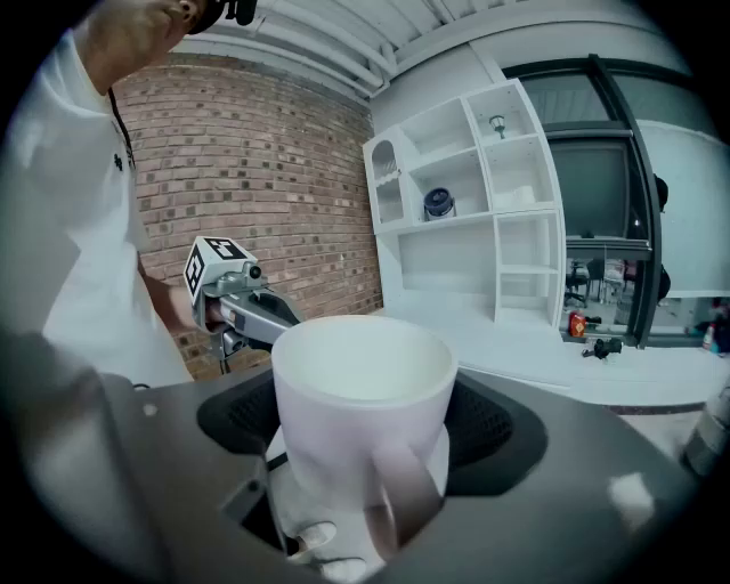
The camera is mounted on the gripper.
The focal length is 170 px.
Q1. Tell me the distance between the camera and the white cup at [358, 439]. A rough figure will do. Answer in a sentence.
A1. In this image, the depth of the white cup at [358, 439] is roughly 5 cm.

Q2. depth of point [302, 299]
A rough figure will do. Tell me briefly.
A2. The camera is separated from point [302, 299] by 92 cm.

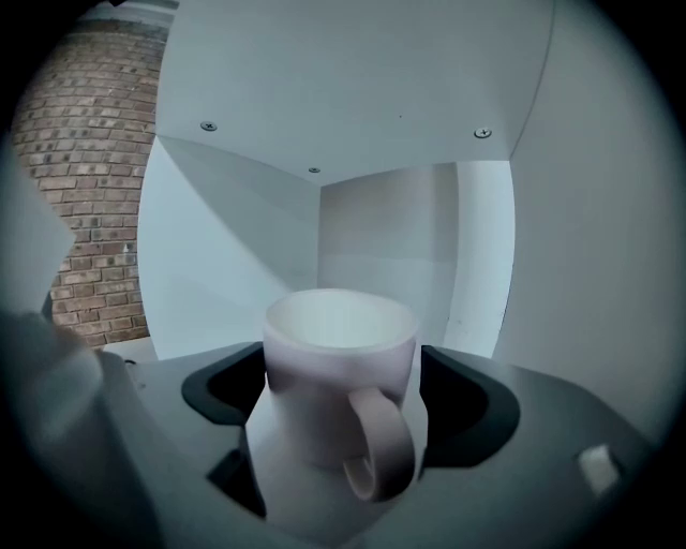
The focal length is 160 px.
Q3. Tell me the distance between the camera and point [392, 247]. A rough figure will do. Answer in a sentence.
A3. In this image, the depth of point [392, 247] is roughly 28 cm.

Q4. depth of point [308, 308]
A rough figure will do. Tell me briefly.
A4. The camera is separated from point [308, 308] by 11 cm.

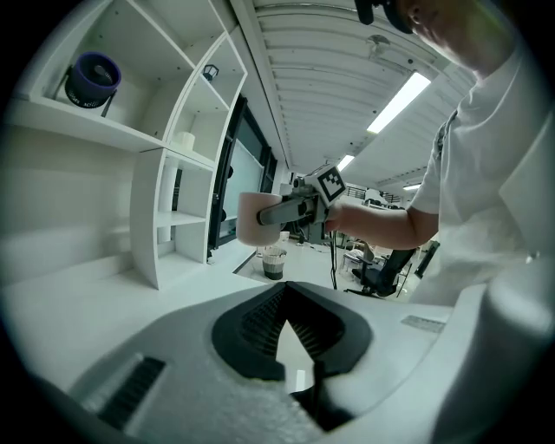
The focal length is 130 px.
Q5. Tell me the distance between the camera and point [318, 159]. A rough figure will do. Answer in a sentence.
A5. In this image, the depth of point [318, 159] is roughly 404 cm.

Q6. depth of the cup at [254, 218]
A rough figure will do. Answer in a sentence.
A6. The camera is separated from the cup at [254, 218] by 21 cm.

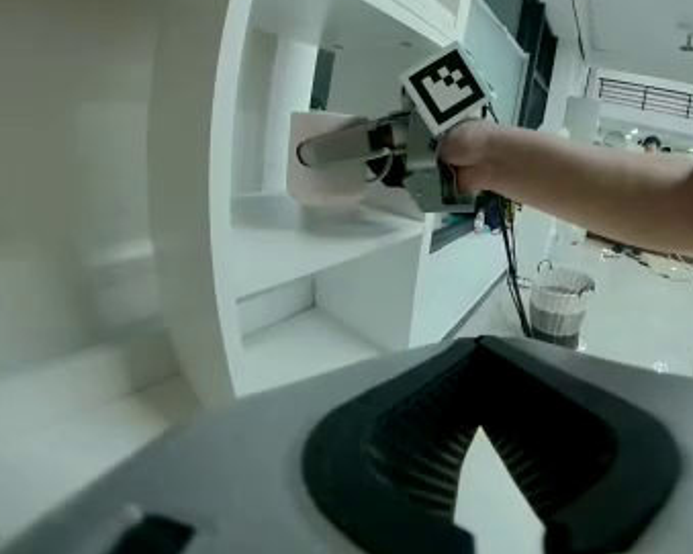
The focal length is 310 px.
Q7. Tell me the distance between the camera and the shelf at [313, 248]. A rough figure will do. Answer in a sentence.
A7. In this image, the depth of the shelf at [313, 248] is roughly 31 cm.

Q8. depth of point [532, 86]
A rough figure will do. Tell me briefly.
A8. The camera is separated from point [532, 86] by 225 cm.

